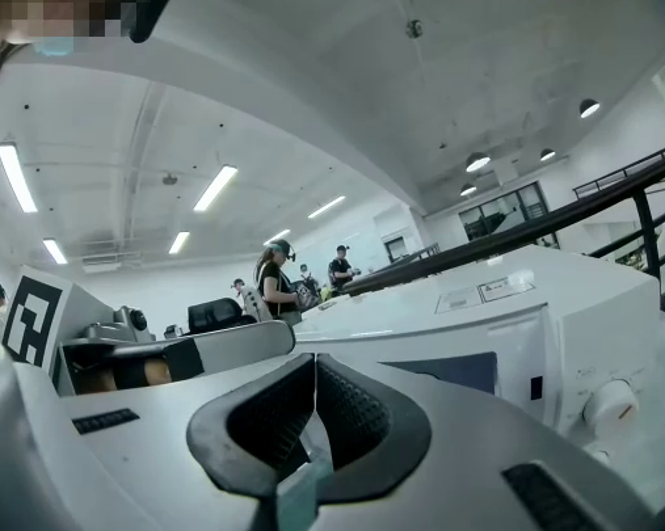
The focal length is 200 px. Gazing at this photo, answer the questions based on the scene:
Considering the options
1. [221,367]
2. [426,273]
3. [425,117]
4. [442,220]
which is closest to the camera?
[221,367]

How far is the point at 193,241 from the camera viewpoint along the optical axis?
4818 millimetres

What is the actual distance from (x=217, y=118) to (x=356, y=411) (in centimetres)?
326.9

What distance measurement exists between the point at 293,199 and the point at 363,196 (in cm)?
190.8

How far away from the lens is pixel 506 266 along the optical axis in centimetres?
22.6

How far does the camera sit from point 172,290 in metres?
4.24

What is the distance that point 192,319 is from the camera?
3.226 ft

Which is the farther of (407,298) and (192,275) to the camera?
(192,275)

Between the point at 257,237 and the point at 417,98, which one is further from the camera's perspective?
the point at 257,237

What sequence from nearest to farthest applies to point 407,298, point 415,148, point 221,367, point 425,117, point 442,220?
point 221,367
point 407,298
point 425,117
point 415,148
point 442,220

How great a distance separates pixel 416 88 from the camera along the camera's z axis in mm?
2255

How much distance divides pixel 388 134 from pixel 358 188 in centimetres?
207.2

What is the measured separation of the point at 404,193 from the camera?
11.413 ft

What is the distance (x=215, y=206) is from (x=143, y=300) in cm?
294.9

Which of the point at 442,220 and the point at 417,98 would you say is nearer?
the point at 417,98

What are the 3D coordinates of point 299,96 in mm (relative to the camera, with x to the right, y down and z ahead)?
(-214, -1152, 1077)

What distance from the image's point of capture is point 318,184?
4.68 metres

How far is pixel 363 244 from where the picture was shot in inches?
198.95

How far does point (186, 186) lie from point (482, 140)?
663.1 cm

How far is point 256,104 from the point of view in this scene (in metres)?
0.91

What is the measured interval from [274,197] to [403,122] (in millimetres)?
3287

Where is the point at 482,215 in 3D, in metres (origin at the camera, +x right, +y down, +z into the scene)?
(4.470, -1.423, 5.049)

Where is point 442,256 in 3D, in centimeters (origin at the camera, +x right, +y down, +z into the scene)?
(50.1, -3.7, 84.1)
